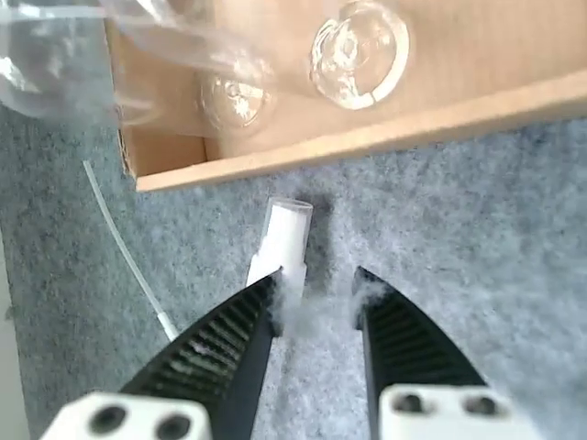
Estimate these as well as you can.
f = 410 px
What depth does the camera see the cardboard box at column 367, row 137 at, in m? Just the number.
0.116

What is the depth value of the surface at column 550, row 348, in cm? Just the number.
13.4

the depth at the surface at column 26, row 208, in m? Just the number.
0.291

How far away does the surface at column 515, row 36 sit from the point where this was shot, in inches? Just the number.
5.1

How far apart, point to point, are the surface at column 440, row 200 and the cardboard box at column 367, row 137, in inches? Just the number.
1.9

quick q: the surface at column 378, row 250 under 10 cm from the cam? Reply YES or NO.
NO

